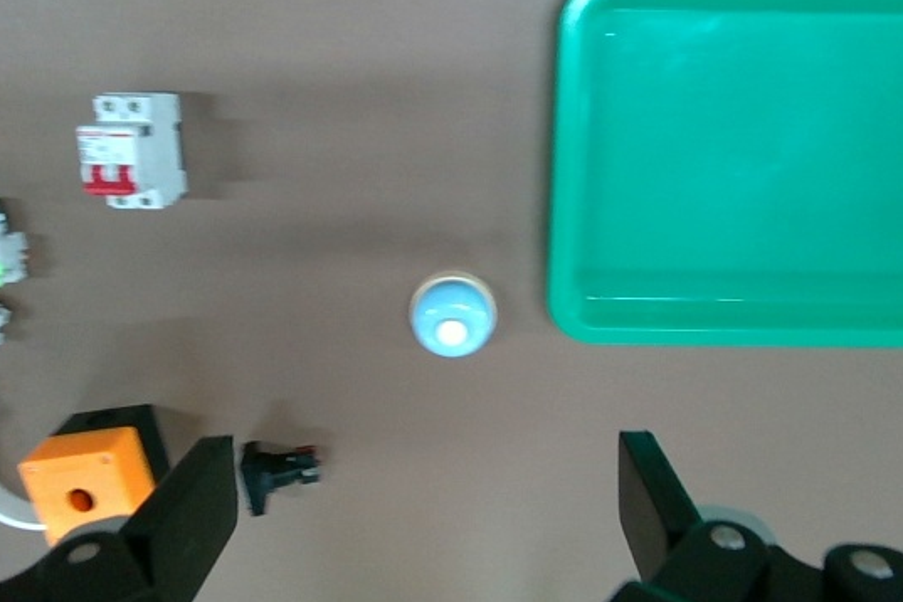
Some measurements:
**Question:** Which ways, and how much each, should the gripper shift so its fingertips land on the circuit breaker? No need to be exact. Reply in plain English.
**Answer:** That's 20 cm to the left, 7 cm up and 26 cm forward.

**Question:** How far should the hand move laterally to line up with the green tray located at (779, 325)? No need to be exact. Reply in plain English.
**Answer:** Close to 25 cm to the right.

**Question:** Distance from the jaw tips to the green tray along the approach axis? No need to be exact. Reply in plain English.
**Answer:** 32 cm ahead.

